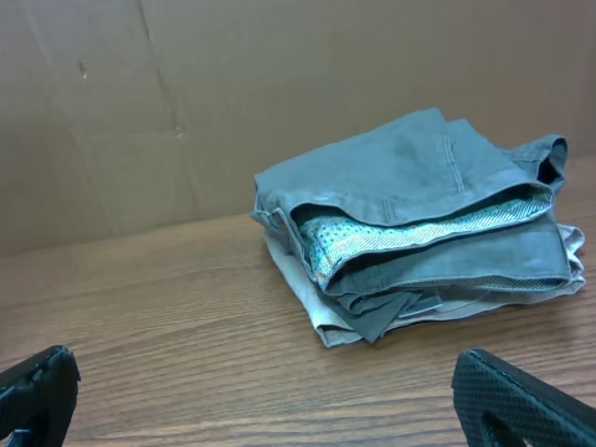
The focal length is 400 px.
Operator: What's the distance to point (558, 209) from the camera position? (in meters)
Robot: 0.511 meters
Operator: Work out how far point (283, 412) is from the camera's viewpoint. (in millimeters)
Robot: 298 millimeters
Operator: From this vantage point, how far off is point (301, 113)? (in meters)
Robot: 0.588 meters
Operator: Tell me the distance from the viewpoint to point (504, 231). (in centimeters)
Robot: 31.8 centimeters
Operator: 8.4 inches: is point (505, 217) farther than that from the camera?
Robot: yes
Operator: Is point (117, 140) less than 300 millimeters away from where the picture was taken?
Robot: no
